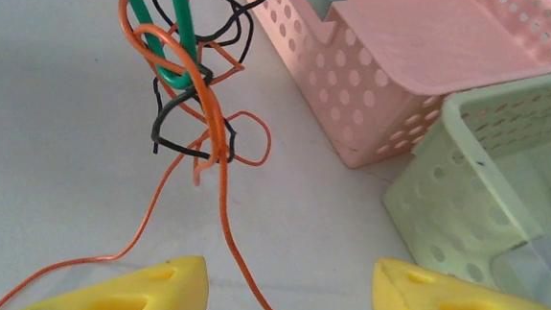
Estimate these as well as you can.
the pink basket at (438, 17) z distance from camera - 36 cm
the pale green basket at (472, 206) fingertip range - 10 cm
the pink basket at (438, 17) lateral position vs fingertips - right 14 cm
